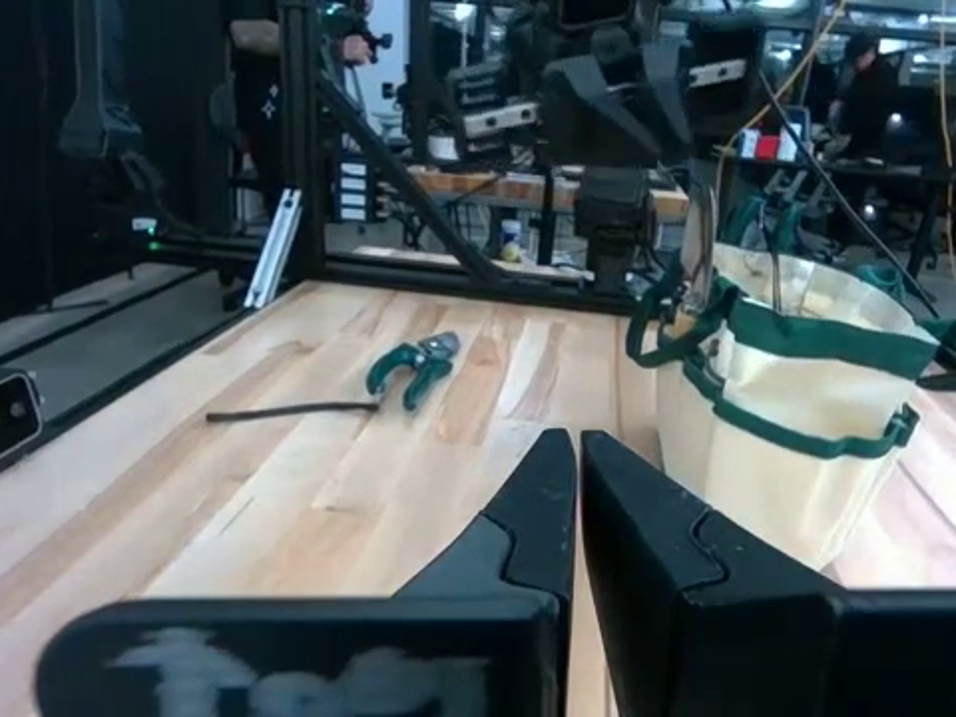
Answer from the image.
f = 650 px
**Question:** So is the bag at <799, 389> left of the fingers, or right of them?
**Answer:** right

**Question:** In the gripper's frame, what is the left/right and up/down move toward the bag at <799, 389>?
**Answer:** 10.7 centimetres to the right and 5.5 centimetres down

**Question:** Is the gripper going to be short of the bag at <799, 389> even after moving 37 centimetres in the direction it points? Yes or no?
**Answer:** no

